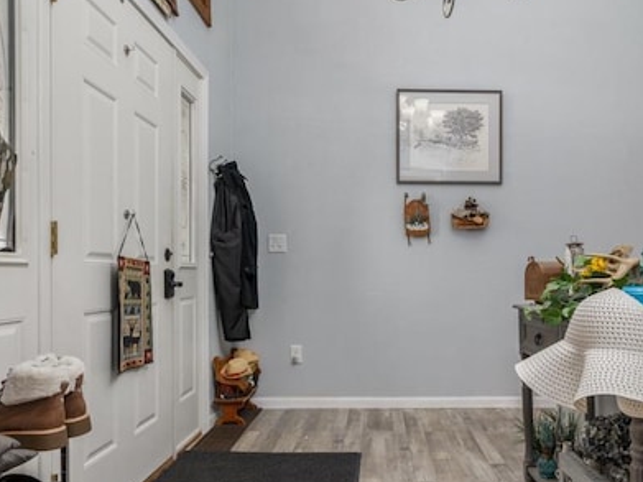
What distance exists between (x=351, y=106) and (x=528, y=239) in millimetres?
1519

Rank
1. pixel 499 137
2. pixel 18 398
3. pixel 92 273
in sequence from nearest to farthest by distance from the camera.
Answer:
pixel 18 398 → pixel 92 273 → pixel 499 137

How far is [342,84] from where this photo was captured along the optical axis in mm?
3828

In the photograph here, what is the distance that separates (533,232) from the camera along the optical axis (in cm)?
363

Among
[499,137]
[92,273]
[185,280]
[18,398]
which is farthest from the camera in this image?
[499,137]

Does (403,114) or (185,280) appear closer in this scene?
(185,280)

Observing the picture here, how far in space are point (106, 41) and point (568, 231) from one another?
2923mm

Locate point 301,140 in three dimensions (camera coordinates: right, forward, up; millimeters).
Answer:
(-121, 3836, 677)

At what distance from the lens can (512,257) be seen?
11.9 ft

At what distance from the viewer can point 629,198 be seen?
358 centimetres

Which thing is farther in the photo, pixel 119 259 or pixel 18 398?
pixel 119 259

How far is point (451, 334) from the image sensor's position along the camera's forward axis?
3644mm

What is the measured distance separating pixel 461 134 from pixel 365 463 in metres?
2.24

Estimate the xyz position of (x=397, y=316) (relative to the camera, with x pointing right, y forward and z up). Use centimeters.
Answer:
(52, 370, -52)

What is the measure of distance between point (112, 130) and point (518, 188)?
2556 millimetres

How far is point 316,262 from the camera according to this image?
3775mm

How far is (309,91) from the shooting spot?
3.85 m

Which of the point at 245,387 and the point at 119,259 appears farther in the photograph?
the point at 245,387

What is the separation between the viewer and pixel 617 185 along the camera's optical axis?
142 inches

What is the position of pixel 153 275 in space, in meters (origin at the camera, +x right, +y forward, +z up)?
(-0.76, 2.63, -0.17)

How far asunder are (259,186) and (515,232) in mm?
1782

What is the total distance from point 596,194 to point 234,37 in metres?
2.69

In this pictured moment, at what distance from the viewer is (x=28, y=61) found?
1814mm
